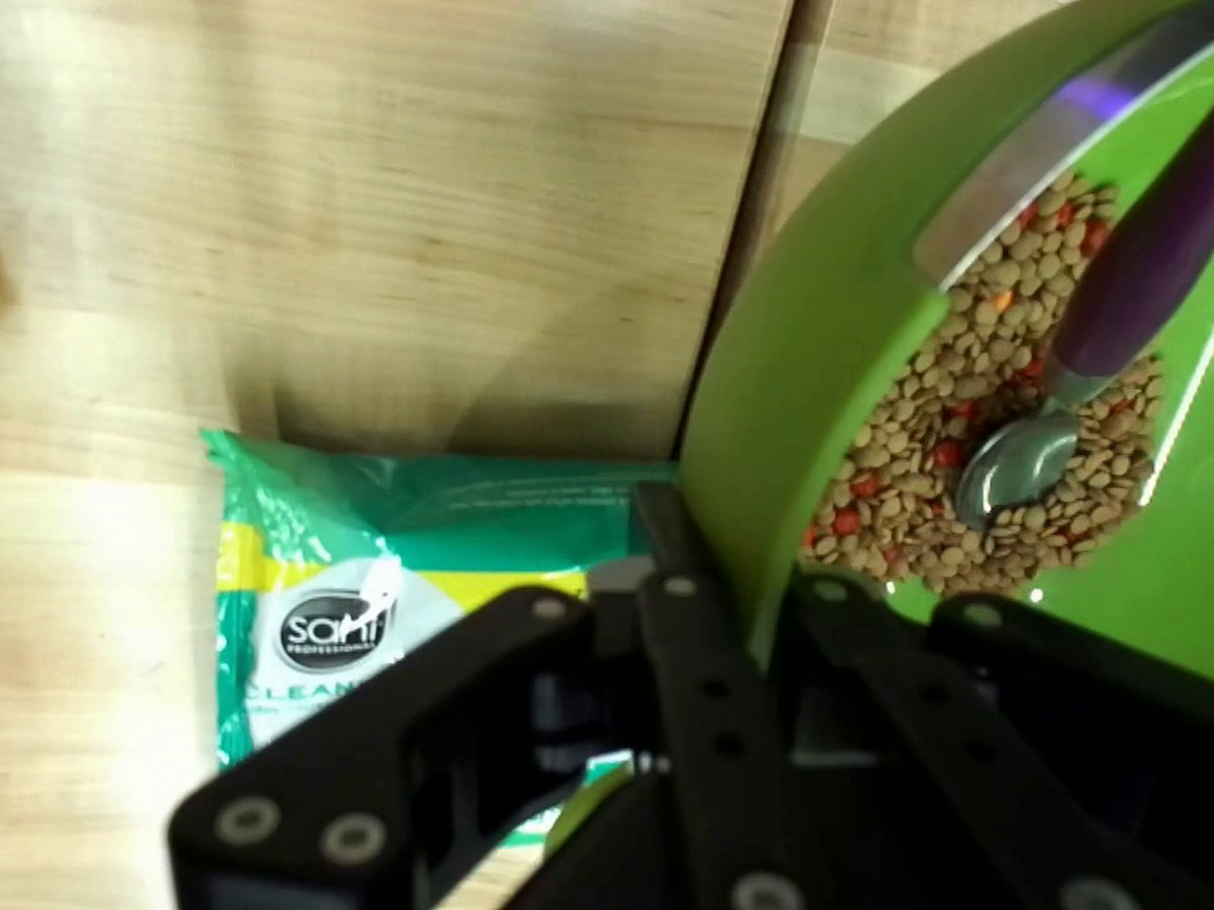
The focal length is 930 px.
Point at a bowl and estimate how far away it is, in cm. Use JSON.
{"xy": [804, 341], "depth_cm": 12.6}
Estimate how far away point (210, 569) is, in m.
0.31
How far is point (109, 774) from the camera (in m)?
0.33
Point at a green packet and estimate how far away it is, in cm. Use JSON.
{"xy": [435, 518], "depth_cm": 26.9}
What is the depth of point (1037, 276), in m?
0.20
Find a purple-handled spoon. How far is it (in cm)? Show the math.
Location: (1156, 240)
Edges: (1114, 233), (1191, 286)
Span in the image = √((1191 - 1114)² + (286 - 233)²) = 93 px
Actual span ≈ 1.5 cm
Distance from the camera = focal length × actual span / span in the image = 930 × 1.5 / 93 = 15.0 cm
